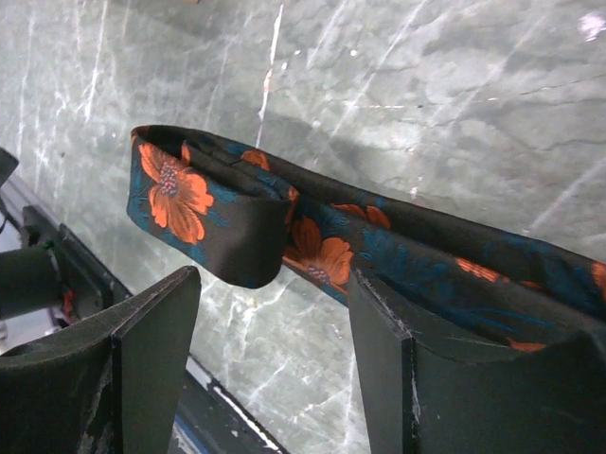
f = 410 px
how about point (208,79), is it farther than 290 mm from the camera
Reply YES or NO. NO
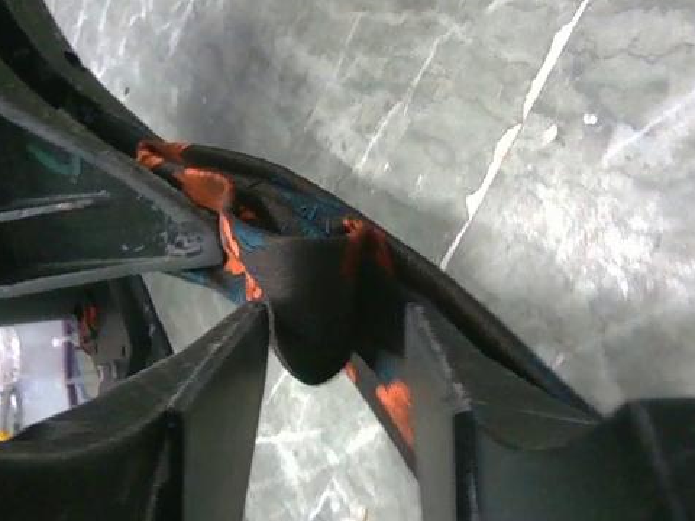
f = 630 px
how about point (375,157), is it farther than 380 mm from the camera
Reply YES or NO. NO
